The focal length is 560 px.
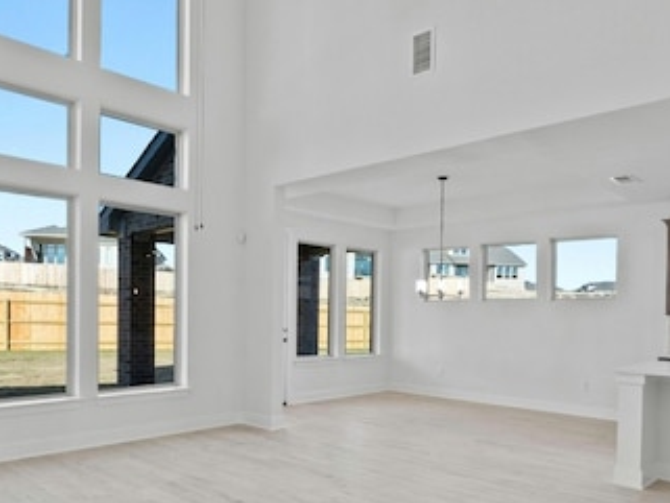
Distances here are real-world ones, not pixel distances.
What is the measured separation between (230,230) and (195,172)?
0.78 meters

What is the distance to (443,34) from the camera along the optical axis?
16.7ft

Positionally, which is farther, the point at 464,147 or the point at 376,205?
the point at 376,205

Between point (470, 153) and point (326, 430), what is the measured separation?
340cm

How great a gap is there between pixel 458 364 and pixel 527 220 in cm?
249

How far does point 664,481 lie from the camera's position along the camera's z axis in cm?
441

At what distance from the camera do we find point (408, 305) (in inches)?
388

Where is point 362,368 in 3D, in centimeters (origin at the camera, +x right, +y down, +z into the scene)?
(47, 206, 950)

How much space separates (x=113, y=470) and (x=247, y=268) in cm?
294

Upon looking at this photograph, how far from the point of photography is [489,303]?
28.9 ft

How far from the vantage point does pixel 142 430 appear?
18.7 feet

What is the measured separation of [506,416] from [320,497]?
4306 millimetres

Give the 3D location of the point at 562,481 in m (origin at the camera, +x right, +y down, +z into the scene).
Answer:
(1.86, 1.89, 4.38)

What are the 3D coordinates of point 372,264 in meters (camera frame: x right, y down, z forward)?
(0.67, 0.28, 10.04)

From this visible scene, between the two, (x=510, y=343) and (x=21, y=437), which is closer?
(x=21, y=437)

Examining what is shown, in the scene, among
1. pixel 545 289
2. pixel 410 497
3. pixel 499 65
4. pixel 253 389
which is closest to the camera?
pixel 410 497

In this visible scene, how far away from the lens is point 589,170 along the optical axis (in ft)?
20.0

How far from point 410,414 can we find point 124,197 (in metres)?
4.51

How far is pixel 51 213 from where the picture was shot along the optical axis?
5.50 metres

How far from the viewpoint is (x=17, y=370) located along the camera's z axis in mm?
5121

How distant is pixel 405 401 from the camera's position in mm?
8536

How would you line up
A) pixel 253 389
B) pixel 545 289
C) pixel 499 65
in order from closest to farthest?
pixel 499 65, pixel 253 389, pixel 545 289

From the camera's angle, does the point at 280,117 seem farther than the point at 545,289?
No
